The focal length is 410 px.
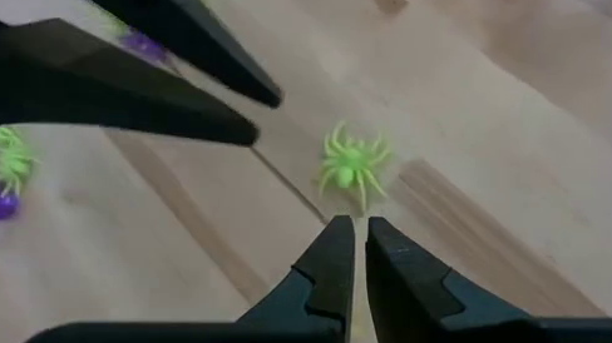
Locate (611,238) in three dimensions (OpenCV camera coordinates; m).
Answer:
(0.098, 0.022, 0.124)

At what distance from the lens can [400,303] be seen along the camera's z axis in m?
0.073

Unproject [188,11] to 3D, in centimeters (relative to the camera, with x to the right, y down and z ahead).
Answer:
(-2.8, -3.8, 9.9)

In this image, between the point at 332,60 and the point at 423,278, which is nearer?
the point at 423,278

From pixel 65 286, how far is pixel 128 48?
0.378 feet

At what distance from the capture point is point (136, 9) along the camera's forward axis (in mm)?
96

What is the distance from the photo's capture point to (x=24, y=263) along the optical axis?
7.91 inches

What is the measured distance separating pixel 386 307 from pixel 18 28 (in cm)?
11.7

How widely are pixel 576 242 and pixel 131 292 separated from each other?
174mm

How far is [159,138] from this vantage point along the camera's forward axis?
0.187 m

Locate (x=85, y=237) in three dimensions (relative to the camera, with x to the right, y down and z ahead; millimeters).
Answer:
(-101, 30, 192)

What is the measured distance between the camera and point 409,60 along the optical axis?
0.155 m

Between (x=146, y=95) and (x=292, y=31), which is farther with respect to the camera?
(x=292, y=31)

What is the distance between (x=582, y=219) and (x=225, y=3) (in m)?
0.168

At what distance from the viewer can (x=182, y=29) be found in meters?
0.100

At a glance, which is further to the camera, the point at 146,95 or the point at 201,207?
the point at 201,207

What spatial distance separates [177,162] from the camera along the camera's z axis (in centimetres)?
18.2

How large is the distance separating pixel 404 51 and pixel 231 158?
0.083 meters

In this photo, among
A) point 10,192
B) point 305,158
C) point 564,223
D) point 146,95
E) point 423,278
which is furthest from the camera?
point 10,192

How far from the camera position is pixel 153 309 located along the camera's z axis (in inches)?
6.86

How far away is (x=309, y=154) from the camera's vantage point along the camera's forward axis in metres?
0.162

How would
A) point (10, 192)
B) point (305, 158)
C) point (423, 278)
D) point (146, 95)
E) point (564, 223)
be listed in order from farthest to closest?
point (10, 192)
point (305, 158)
point (564, 223)
point (146, 95)
point (423, 278)

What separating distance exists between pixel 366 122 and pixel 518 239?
6.8cm
